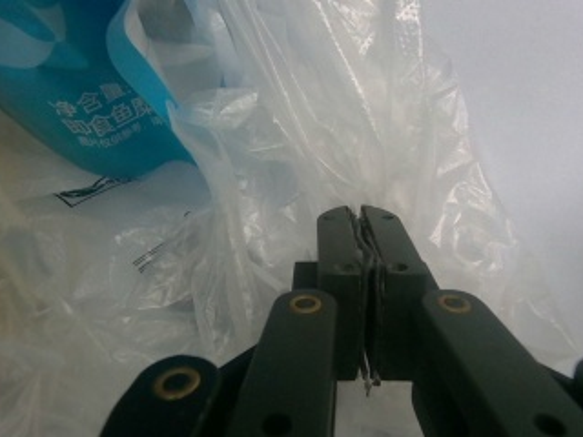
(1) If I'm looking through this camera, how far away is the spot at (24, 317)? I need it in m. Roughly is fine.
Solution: About 0.09 meters
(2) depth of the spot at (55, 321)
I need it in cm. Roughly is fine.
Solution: About 9 centimeters
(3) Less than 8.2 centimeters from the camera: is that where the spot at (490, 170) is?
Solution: No
